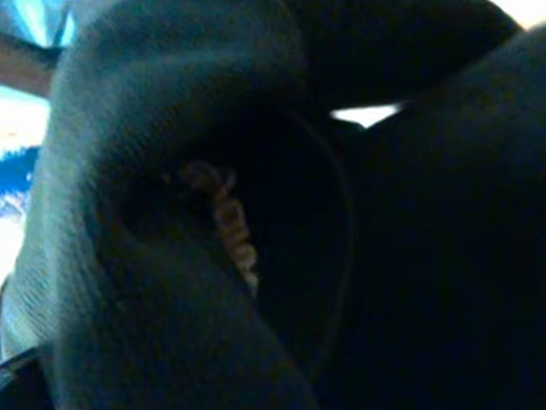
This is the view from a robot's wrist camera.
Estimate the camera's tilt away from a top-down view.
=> About 87 deg
